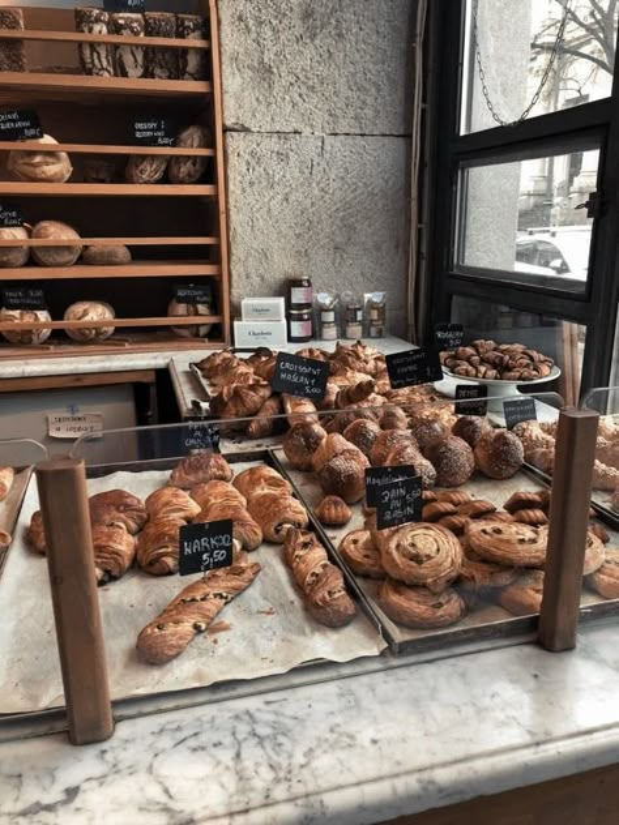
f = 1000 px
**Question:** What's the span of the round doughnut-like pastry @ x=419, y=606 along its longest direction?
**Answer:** Roughly 12 centimetres.

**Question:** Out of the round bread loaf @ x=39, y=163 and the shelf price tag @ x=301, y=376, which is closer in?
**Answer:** It's the shelf price tag.

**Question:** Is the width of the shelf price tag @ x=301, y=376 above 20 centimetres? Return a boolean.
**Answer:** false

